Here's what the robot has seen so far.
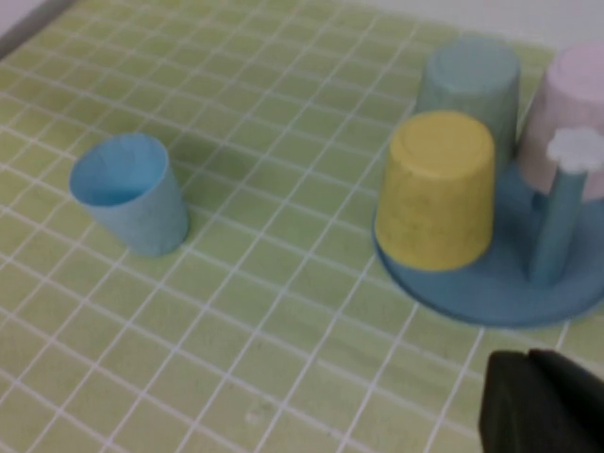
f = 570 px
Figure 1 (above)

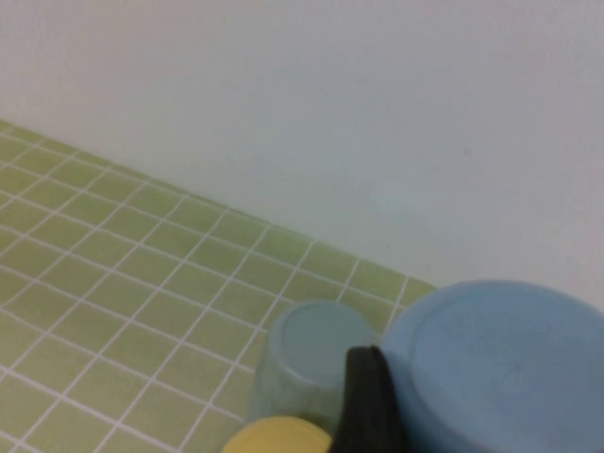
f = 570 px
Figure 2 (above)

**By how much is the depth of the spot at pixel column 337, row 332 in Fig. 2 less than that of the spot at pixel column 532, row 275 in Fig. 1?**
0.123 meters.

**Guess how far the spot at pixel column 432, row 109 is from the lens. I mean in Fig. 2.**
0.404 meters.

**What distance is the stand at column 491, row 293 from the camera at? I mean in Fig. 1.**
0.435 meters.

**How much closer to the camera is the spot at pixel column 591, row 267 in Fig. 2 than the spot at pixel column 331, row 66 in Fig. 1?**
0.177 meters.

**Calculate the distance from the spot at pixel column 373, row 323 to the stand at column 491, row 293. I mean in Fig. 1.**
0.093 meters.

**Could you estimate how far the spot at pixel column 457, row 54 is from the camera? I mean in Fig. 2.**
0.374 meters.

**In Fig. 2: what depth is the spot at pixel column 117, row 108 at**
0.536 meters.

